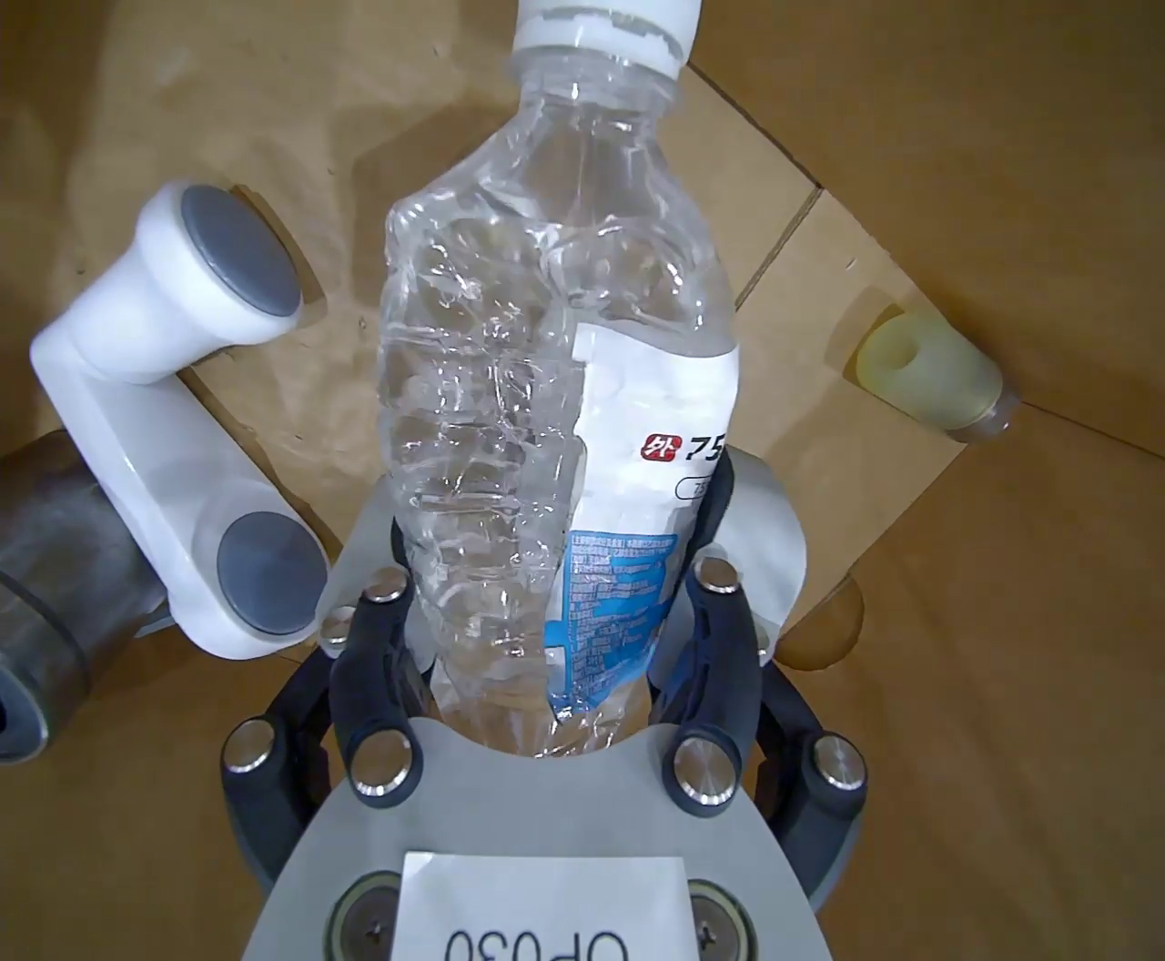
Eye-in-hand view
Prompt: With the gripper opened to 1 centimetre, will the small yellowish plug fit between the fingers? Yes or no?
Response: No

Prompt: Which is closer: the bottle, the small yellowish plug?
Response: The bottle

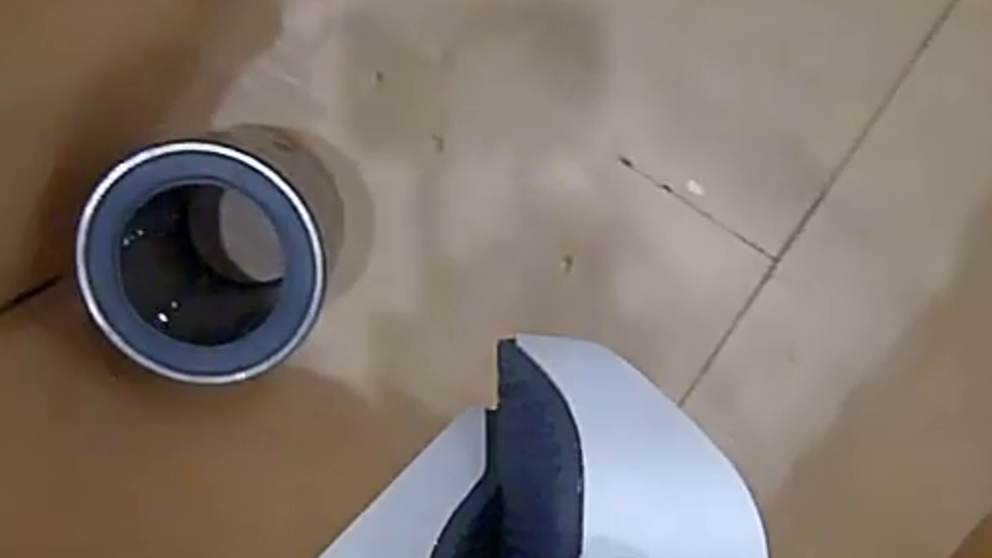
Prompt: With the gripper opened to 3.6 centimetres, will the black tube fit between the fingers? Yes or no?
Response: No

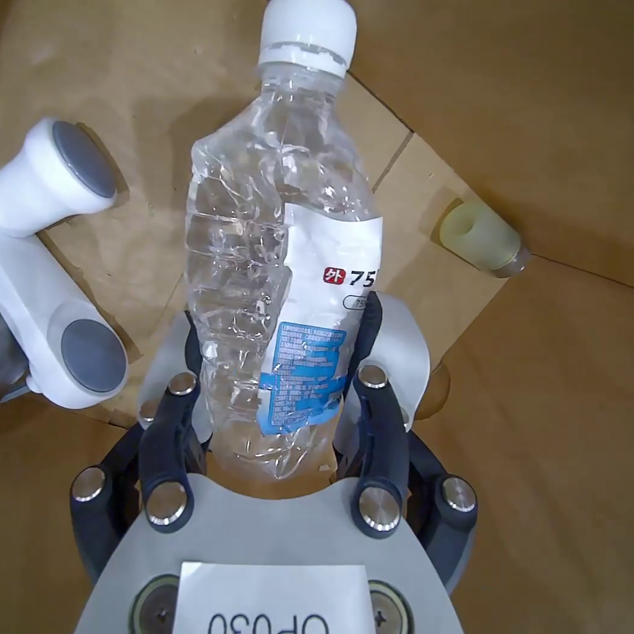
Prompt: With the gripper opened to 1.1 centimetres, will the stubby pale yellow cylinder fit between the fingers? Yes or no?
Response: No

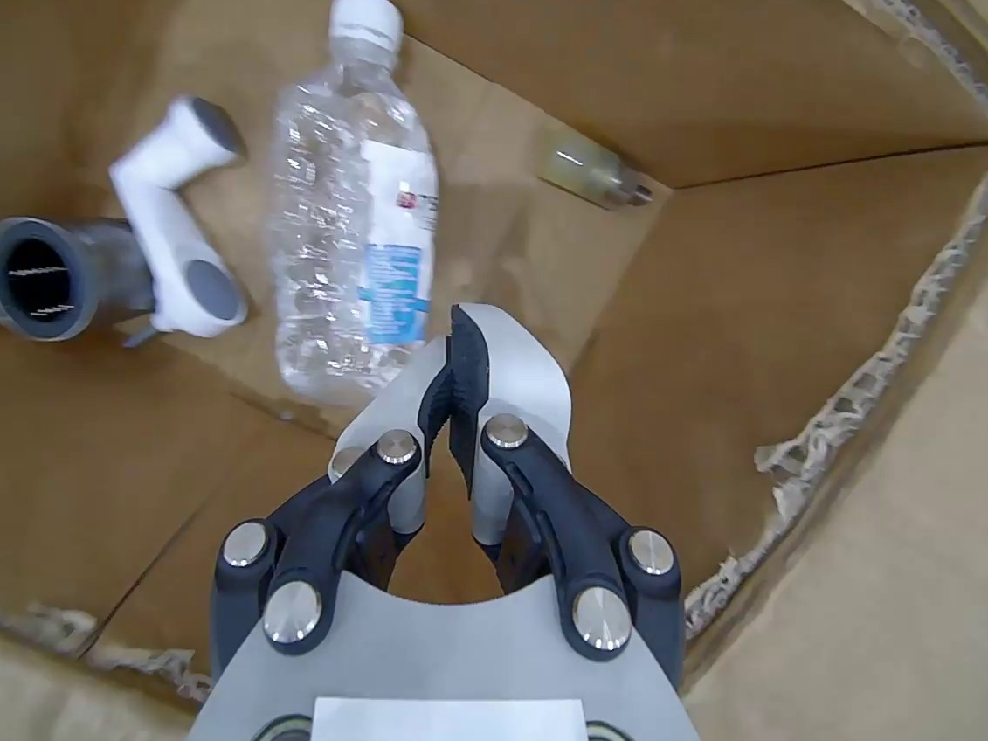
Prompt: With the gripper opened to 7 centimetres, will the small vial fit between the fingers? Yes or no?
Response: Yes

